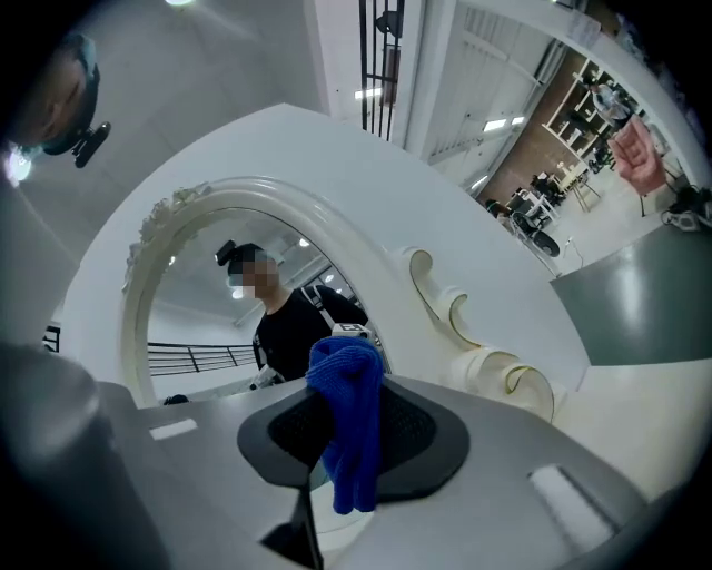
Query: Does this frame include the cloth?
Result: Yes
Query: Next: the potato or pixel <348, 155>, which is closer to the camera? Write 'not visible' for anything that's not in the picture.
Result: not visible
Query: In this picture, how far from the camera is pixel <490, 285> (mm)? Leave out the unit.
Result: 179
